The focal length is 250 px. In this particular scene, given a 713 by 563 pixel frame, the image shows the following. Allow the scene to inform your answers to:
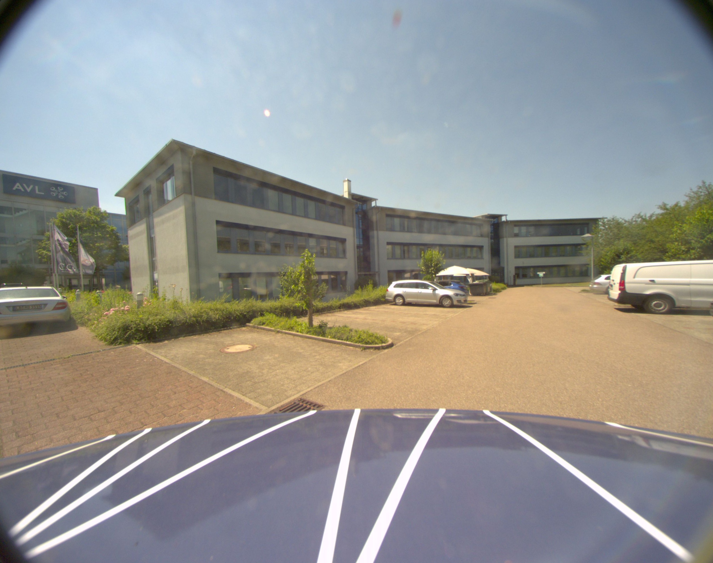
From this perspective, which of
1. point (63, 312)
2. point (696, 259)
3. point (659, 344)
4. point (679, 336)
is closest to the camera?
point (659, 344)

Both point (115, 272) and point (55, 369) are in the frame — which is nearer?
point (55, 369)

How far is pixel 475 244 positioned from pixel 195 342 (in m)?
36.5

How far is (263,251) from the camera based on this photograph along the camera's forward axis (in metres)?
17.8

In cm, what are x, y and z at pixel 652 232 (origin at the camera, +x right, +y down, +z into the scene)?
(2708, -474, 2297)

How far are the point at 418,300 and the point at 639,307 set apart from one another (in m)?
8.34

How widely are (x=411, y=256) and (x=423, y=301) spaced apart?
17.6 metres

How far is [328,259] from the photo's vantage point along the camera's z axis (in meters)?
22.7

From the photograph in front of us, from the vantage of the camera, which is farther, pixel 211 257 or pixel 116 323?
pixel 211 257

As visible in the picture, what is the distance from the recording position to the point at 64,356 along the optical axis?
564 centimetres

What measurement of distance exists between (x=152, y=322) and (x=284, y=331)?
3434mm

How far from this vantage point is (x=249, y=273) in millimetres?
16748

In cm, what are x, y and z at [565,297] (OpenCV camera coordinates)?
(1497, 94, 1802)

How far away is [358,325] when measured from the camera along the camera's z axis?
9.31 metres

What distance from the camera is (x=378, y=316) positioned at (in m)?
11.3

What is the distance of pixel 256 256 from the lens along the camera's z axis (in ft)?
56.2

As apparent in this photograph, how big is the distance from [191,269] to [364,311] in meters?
9.97

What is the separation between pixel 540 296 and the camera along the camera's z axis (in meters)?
19.1

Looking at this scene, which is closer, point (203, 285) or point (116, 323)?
point (116, 323)

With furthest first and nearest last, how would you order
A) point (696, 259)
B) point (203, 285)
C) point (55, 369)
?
1. point (203, 285)
2. point (696, 259)
3. point (55, 369)

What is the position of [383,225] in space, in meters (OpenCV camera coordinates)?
(2.84, -6.56, 28.11)

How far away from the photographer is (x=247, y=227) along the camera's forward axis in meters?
16.6

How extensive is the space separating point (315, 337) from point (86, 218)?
3808 centimetres
